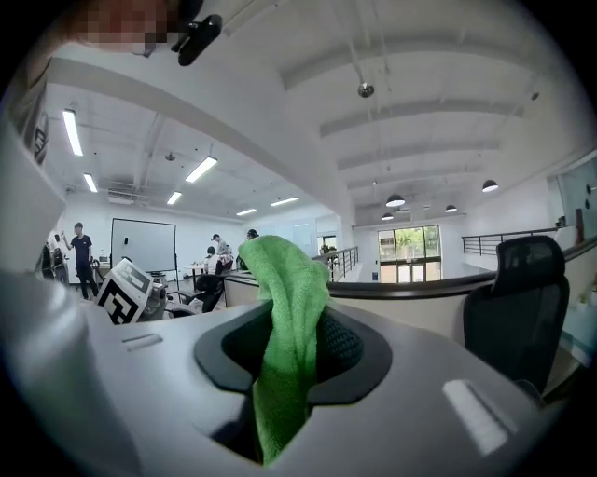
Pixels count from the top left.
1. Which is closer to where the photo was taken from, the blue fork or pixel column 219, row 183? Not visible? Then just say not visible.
not visible
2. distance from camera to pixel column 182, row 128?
Approx. 6.5ft
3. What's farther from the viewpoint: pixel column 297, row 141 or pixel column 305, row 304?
Pixel column 297, row 141
